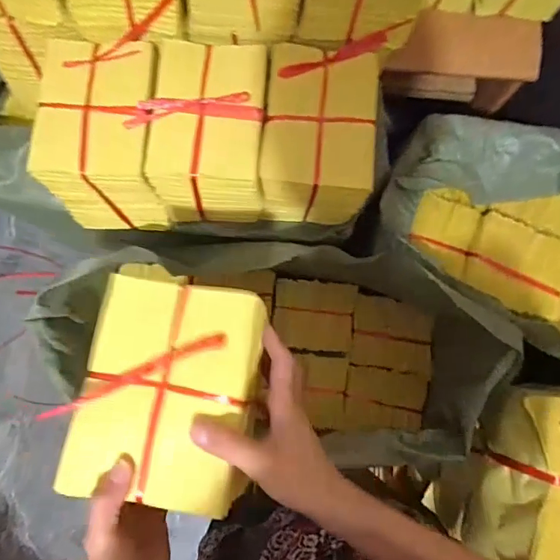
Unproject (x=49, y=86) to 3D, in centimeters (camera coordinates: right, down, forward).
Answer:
(-25.3, -21.2, 48.2)

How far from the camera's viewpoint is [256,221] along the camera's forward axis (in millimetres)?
594

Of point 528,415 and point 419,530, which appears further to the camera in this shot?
point 528,415

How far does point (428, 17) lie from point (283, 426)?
2.316 ft

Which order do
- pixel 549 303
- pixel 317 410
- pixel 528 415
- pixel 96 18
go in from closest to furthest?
pixel 96 18 → pixel 528 415 → pixel 549 303 → pixel 317 410

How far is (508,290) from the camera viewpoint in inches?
23.50

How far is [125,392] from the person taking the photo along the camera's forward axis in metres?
0.322

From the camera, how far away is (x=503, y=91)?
0.739 meters

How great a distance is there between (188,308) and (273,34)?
1.125ft

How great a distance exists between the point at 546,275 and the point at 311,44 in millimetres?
438

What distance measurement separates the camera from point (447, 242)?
616 mm

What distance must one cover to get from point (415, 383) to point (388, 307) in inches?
5.35

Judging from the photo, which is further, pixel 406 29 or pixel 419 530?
pixel 406 29

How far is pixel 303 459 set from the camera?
0.320 m

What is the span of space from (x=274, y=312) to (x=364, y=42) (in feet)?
1.403

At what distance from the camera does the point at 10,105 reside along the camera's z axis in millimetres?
591

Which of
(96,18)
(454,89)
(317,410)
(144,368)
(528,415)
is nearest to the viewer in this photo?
(144,368)

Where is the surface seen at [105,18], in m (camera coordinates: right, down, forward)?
(-0.185, -0.278, 0.467)

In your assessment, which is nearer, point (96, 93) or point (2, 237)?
point (96, 93)

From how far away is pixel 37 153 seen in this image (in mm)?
452

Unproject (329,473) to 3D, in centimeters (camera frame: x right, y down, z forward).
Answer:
(3.6, 14.1, 32.1)

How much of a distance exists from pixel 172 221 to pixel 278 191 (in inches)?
6.17

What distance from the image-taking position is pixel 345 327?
0.739 m
